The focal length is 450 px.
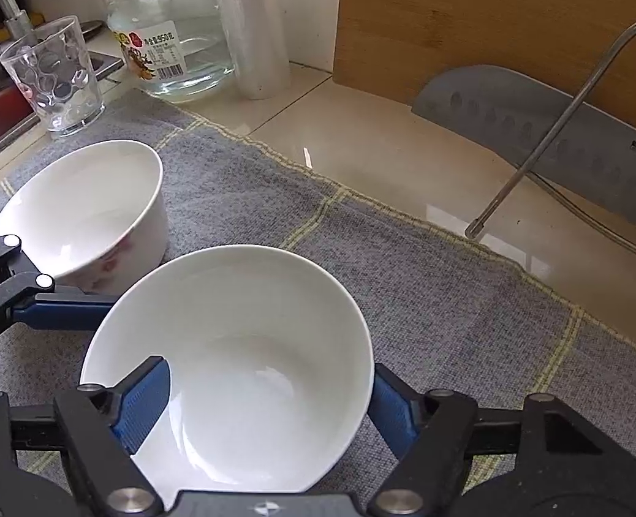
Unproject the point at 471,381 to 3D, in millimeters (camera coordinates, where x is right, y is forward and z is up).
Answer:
(71, 194, -55)

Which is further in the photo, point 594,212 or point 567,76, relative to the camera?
point 594,212

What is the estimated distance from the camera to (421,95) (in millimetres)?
231

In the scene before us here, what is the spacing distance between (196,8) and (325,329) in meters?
0.296

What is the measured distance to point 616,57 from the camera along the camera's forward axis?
0.518 feet

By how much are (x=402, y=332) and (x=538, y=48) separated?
0.502 ft

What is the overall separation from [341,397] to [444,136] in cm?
22.5

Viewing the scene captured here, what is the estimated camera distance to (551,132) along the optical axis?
7.43 inches

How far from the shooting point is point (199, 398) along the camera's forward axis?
16.7cm

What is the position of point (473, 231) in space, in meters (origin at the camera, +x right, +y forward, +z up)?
(0.087, 0.244, 0.015)

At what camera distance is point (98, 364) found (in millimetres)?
149

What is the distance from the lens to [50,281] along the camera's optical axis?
0.166 meters

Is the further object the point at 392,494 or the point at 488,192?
the point at 488,192

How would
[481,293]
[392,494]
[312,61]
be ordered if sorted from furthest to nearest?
[312,61], [481,293], [392,494]

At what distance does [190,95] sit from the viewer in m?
0.375

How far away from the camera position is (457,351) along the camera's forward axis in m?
0.202

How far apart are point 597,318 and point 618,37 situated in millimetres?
137
